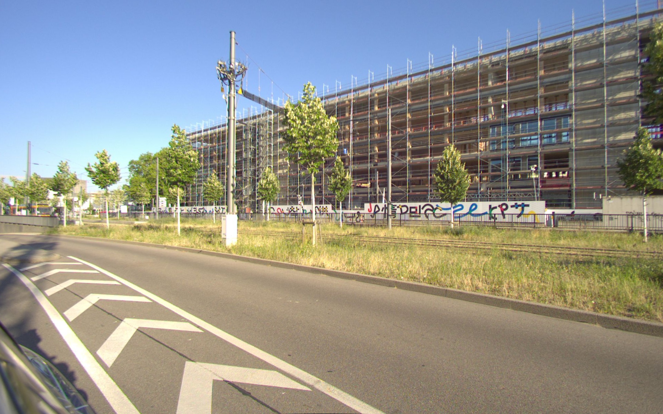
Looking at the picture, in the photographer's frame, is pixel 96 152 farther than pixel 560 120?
No

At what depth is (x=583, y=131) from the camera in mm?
36268

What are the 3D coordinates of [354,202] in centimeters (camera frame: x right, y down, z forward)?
(437, -51, 5438)

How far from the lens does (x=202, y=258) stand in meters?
11.0

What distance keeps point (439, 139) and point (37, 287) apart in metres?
48.3

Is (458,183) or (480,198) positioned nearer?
(458,183)

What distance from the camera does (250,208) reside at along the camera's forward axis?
6773cm

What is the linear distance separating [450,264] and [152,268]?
783 cm

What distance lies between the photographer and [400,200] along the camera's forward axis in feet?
159

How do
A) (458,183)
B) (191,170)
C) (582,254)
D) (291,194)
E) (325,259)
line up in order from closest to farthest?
(325,259)
(582,254)
(191,170)
(458,183)
(291,194)

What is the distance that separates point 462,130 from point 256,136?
1474 inches

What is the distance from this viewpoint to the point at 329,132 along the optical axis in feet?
39.8

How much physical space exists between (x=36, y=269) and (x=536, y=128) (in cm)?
4471

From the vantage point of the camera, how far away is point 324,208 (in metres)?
53.9

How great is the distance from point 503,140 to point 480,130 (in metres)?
5.11

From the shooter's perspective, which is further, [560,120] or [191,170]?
[560,120]

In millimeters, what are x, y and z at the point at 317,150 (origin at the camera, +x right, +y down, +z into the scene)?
(-309, -1891, 12032)

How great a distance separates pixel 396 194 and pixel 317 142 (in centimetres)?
3735

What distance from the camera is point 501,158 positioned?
41.3 meters

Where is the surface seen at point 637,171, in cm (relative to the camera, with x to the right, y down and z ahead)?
(1708, -185, 1892)

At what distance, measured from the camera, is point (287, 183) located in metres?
63.7

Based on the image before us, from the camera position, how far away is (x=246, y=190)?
2822 inches

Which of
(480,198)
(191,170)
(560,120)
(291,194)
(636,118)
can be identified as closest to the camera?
(191,170)
